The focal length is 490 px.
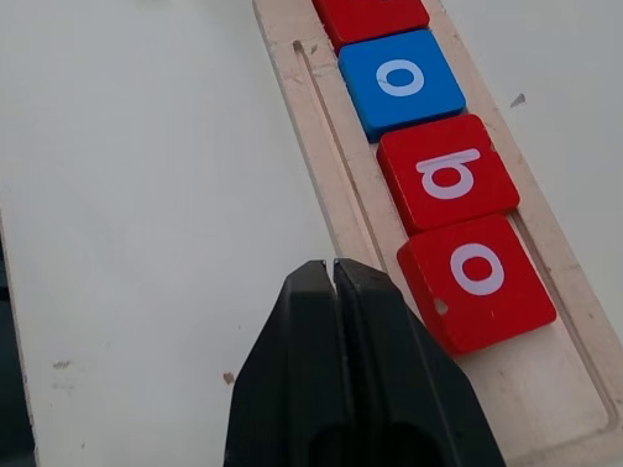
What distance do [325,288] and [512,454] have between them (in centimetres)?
7.6

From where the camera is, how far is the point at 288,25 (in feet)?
0.516

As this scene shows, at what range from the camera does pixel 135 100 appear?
0.509 ft

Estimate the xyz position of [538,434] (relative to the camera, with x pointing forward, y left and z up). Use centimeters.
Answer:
(12.4, -5.6, -5.0)

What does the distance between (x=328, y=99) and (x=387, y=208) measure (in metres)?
0.039

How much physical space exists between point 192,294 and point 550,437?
99mm

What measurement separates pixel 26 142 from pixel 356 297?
128 mm

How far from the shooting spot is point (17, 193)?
14.5 cm

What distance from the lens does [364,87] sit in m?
0.145

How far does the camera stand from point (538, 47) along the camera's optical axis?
0.168 m

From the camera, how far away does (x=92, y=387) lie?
0.127 m

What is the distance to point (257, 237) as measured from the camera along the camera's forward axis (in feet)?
0.465

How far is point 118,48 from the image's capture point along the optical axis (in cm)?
16.2

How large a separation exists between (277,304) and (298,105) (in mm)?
83

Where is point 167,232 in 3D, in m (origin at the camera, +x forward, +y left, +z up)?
(0.141, 0.042, 0.000)

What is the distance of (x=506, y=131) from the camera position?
0.500 feet

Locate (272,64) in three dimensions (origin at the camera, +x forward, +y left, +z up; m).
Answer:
(0.159, 0.013, 0.055)

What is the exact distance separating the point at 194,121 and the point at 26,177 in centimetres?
5.5
